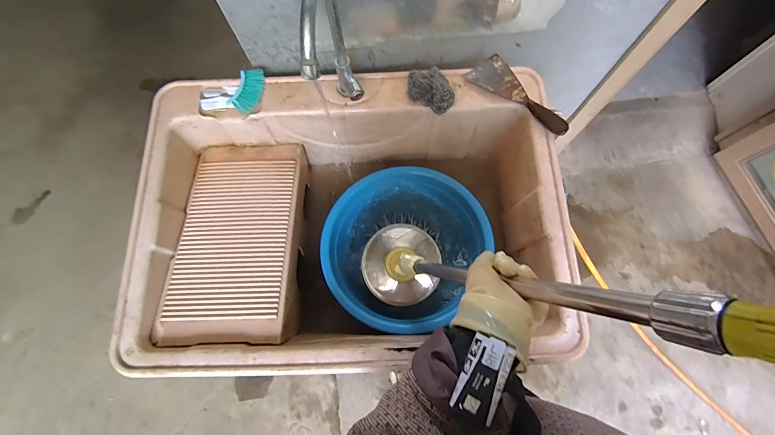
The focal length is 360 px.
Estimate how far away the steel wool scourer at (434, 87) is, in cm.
69.6
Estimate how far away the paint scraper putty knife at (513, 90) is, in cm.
69.7
